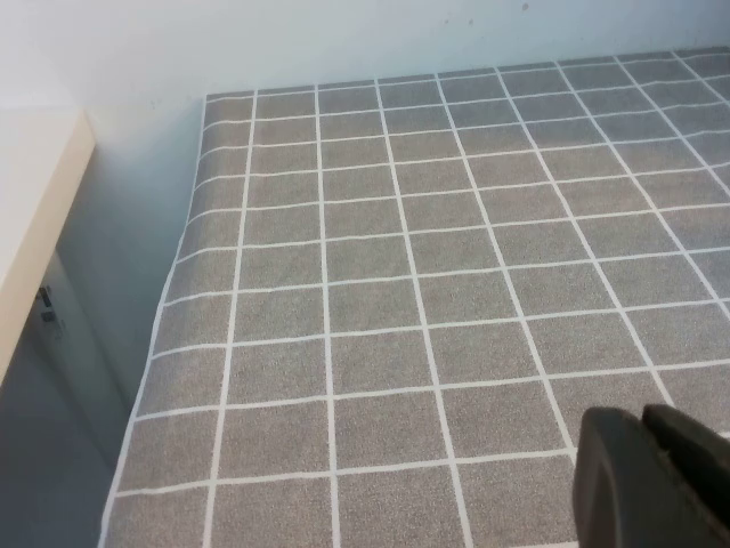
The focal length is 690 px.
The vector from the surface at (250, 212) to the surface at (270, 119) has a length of 5.2 inches.
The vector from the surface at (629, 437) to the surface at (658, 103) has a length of 19.4 inches.
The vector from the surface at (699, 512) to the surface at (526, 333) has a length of 11.0 inches.
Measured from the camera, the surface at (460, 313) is 14.5 inches away.
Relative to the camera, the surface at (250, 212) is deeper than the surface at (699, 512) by 15.0 inches.
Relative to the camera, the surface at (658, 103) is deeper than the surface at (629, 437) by 16.8 inches.
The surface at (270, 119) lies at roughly 21.9 inches from the camera.
